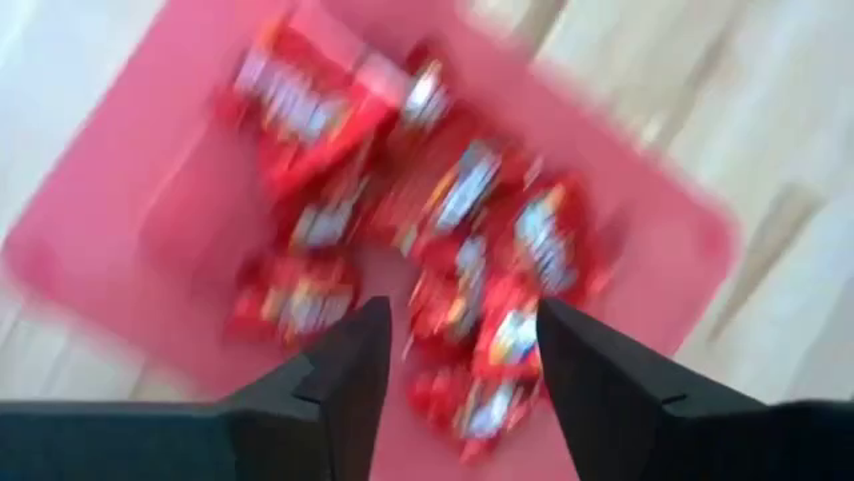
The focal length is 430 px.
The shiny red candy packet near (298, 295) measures 57mm across.
